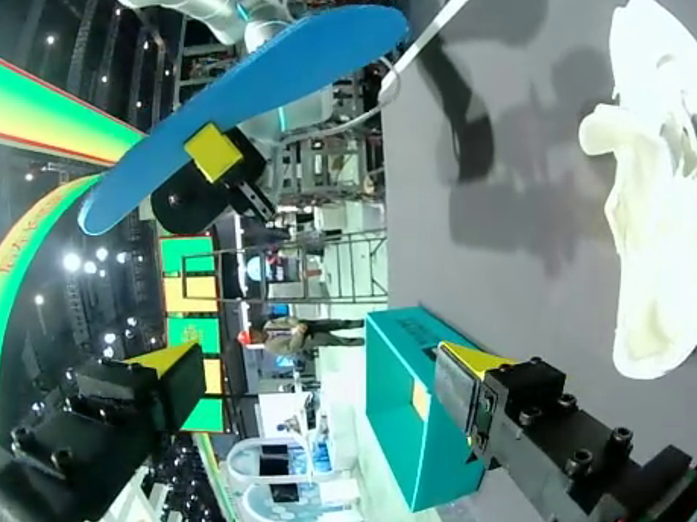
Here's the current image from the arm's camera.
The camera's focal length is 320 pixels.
depth from camera for point (577,132)
~10.6 inches
Tell me which of point (409,119) and point (599,201) sits nearer to the lens.
Point (599,201)
distance camera point (425,389)
~16.4 inches
Any idea how far point (599,201) is from point (577,132)?
~3.2 inches
Can you tell how far point (129,246) is from the camera?
~199.2 inches
Along the viewing direction, how far away is point (397,147)?
~33.4 inches
the depth at point (108,267)?
~176.1 inches
